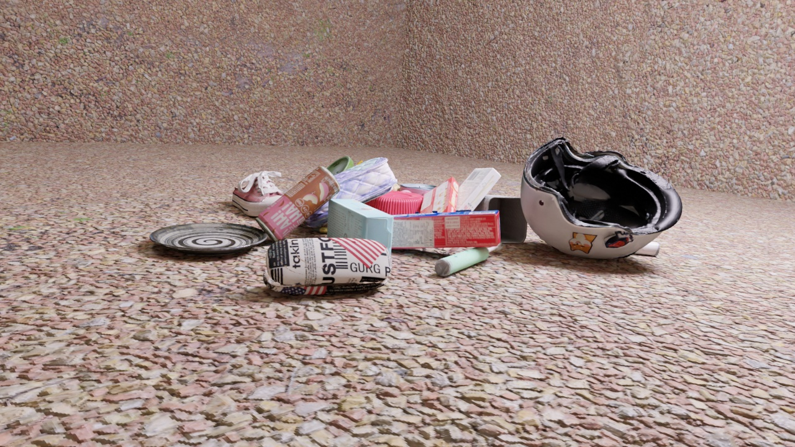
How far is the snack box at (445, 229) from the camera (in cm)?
96.1
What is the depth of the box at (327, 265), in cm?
73.5
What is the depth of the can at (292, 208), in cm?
97.7
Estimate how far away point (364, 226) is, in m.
0.93
